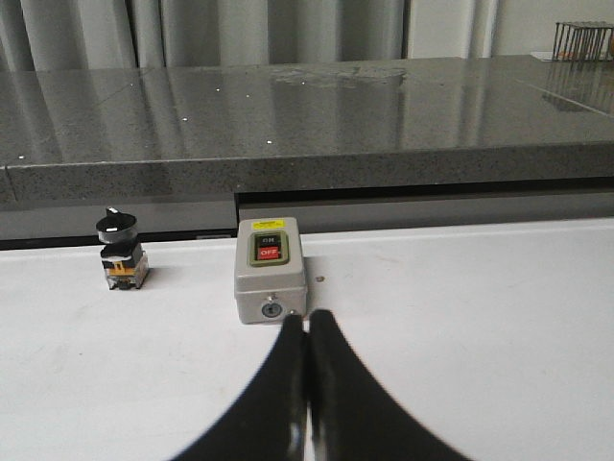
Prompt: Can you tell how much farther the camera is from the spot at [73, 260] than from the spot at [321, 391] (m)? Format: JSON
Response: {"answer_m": 0.418}

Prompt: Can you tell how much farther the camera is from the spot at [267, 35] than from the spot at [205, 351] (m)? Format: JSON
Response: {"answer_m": 0.659}

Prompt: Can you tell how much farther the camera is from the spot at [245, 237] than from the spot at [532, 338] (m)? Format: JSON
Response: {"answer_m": 0.058}

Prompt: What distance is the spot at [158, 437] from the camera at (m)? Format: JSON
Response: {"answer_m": 0.303}

